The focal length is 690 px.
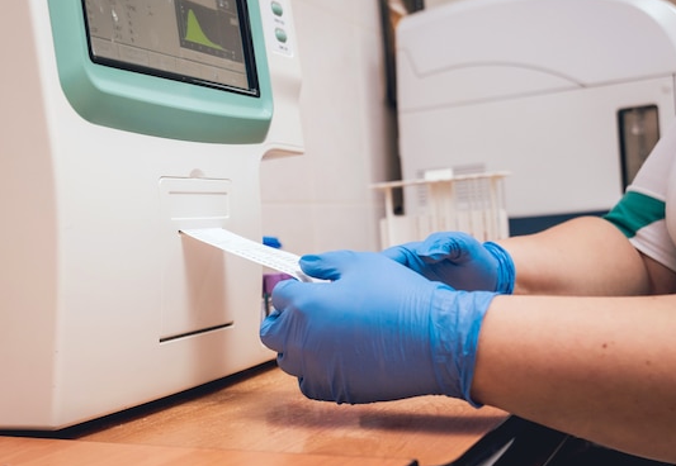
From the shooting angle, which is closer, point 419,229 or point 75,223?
point 75,223

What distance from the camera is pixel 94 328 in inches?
23.8

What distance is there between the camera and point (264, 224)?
50.5 inches

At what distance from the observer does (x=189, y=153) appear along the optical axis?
71 cm

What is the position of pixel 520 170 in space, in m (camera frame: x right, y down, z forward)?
(0.39, -0.13, 1.48)

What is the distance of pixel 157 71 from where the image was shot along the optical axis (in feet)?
2.21

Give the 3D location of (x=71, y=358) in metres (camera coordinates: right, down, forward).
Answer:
(-0.22, 0.11, 0.59)

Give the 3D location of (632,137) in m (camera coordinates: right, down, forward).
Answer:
(0.59, -0.19, 1.38)

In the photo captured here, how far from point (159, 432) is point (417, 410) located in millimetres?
221

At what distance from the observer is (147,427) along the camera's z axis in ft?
2.03

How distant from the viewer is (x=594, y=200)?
1.41 metres

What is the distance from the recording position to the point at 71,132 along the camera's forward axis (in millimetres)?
586

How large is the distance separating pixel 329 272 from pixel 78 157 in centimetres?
23

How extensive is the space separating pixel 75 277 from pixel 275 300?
0.17m

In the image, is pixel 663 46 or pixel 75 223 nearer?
pixel 75 223

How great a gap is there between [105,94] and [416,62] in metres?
1.10

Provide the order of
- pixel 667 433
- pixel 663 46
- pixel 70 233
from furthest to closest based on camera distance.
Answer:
pixel 663 46 > pixel 70 233 > pixel 667 433

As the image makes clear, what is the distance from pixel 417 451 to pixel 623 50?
44.8 inches

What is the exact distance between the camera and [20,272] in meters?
0.59

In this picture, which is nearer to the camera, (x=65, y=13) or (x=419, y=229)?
(x=65, y=13)

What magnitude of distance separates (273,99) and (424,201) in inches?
29.5

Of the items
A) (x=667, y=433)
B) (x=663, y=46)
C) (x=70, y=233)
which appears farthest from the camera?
(x=663, y=46)

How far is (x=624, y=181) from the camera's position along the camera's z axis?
1382 millimetres
